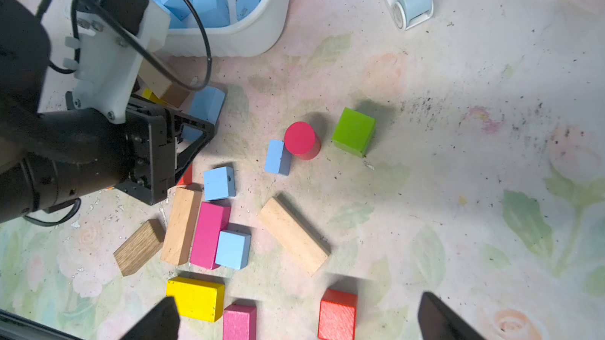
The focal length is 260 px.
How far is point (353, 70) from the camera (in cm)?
26.1
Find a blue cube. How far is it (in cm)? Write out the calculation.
Location: (232, 255)
Edges: (217, 247), (248, 252)
Size in the image = √((248 − 217)² + (252 − 247)²) = 31 px
True size ≈ 3.2 cm
Distance = focal length × true size ÷ size in the image = 260 × 3.2 ÷ 31 = 26.8 cm
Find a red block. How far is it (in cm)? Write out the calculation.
Location: (338, 307)
Edges: (319, 316), (356, 319)
Size in the image = √((356 − 319)² + (319 − 316)²) = 37 px
True size ≈ 2.9 cm
Distance = focal length × true size ÷ size in the image = 260 × 2.9 ÷ 37 = 20.4 cm
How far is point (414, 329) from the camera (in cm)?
21.4
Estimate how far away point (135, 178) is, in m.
0.190
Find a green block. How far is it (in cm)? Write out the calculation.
Location: (355, 128)
Edges: (346, 150), (361, 113)
Size in the image = √((361 − 346)² + (150 − 113)²) = 40 px
True size ≈ 3.3 cm
Distance = focal length × true size ÷ size in the image = 260 × 3.3 ÷ 40 = 21.4 cm
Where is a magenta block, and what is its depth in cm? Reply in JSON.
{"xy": [214, 214], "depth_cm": 26.3}
